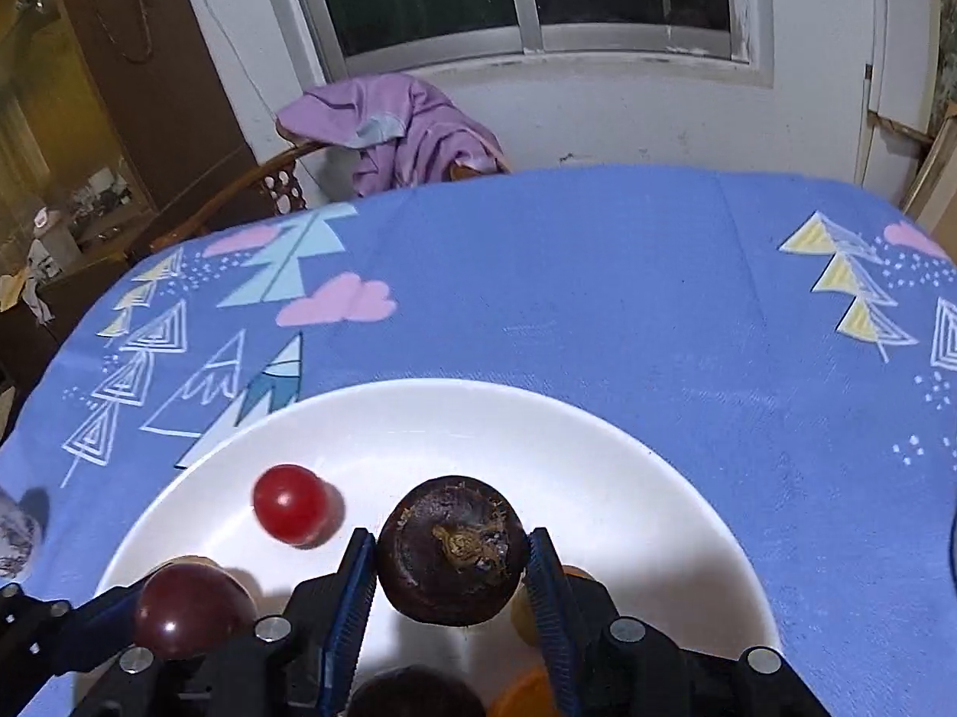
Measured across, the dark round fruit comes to 4 cm.
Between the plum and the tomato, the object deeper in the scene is the tomato.
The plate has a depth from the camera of 15 cm.
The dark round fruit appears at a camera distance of 11 cm.
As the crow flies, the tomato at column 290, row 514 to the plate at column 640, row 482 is 13 cm.
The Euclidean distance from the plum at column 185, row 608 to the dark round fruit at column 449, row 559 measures 7 cm.
